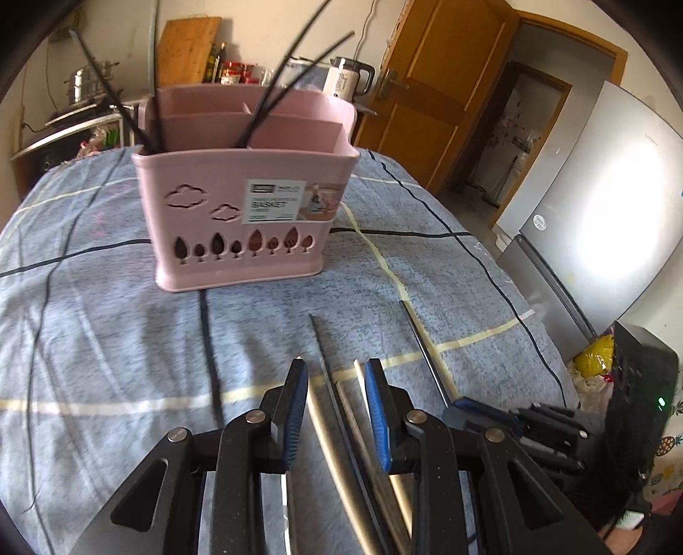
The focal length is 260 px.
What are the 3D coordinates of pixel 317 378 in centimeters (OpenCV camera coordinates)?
(-1.4, 5.2, 16.5)

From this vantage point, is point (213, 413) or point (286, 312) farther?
point (286, 312)

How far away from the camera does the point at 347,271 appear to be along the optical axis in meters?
0.239

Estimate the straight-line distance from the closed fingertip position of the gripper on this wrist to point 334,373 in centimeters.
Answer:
4.3

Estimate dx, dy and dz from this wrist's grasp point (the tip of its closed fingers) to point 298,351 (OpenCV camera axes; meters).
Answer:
(-0.027, 0.001, 0.044)

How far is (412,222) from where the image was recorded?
342 mm

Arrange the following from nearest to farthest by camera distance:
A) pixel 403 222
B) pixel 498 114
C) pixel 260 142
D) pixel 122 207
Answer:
pixel 260 142 < pixel 122 207 < pixel 403 222 < pixel 498 114

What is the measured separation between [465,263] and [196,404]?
1.070 feet

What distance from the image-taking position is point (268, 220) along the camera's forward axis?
6.67 inches

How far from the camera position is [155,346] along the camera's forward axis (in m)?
0.141

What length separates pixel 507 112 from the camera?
2146 mm

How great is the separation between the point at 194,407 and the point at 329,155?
0.565 feet

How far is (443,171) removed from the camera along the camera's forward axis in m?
1.592

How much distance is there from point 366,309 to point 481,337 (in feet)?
0.411

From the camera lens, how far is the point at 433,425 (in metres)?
0.073

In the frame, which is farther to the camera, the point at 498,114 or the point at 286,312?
the point at 498,114

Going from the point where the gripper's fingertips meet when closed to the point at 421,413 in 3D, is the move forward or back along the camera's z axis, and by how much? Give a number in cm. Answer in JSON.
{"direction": "back", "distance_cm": 5.0}

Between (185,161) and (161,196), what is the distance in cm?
2.8

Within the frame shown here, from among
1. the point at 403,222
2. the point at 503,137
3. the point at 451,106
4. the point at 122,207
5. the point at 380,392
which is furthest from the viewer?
the point at 503,137

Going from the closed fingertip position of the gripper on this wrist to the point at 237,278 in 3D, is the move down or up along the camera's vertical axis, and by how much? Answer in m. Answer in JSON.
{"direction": "up", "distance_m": 0.051}

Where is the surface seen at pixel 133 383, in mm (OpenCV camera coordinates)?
(-127, 53, 120)

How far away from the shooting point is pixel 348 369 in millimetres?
175

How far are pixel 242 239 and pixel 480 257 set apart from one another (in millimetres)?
318

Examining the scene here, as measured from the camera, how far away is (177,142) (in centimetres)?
12.8

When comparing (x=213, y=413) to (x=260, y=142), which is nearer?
(x=213, y=413)

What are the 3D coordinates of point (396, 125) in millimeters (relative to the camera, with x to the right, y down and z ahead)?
(323, -965, 1208)

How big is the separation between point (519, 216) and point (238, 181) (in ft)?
9.344
